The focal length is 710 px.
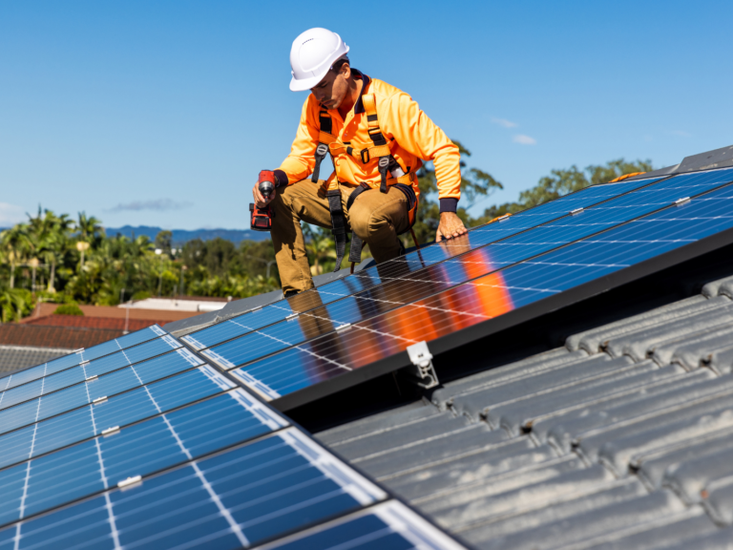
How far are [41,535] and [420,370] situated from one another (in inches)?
75.6

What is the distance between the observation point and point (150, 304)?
2818 inches

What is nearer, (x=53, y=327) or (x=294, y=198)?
(x=294, y=198)

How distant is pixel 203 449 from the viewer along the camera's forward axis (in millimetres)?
3141

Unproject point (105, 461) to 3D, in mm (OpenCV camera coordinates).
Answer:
(-1243, 888, 3339)

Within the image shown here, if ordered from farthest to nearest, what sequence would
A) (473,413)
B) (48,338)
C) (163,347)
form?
(48,338)
(163,347)
(473,413)

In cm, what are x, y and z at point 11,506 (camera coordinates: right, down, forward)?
(-157, 103, 308)

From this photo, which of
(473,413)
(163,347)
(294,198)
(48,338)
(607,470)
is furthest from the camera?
(48,338)

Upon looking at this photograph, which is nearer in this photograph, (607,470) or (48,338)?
(607,470)

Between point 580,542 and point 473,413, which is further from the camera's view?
point 473,413

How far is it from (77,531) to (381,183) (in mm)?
4633

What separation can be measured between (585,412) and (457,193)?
3856 millimetres

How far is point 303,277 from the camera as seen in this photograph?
7.57 m

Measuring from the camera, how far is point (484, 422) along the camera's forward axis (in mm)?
3460

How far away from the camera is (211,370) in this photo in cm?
462

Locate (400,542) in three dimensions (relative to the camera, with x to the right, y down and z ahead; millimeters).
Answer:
(91, 730, 1955)

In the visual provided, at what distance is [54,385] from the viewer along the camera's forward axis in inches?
227

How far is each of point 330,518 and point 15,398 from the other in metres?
4.50

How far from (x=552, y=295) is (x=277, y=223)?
415 centimetres

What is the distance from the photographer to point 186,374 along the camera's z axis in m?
4.71

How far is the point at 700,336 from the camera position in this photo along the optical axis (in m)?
3.67

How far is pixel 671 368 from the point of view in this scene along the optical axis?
11.3 feet

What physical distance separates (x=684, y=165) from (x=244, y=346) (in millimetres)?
5862
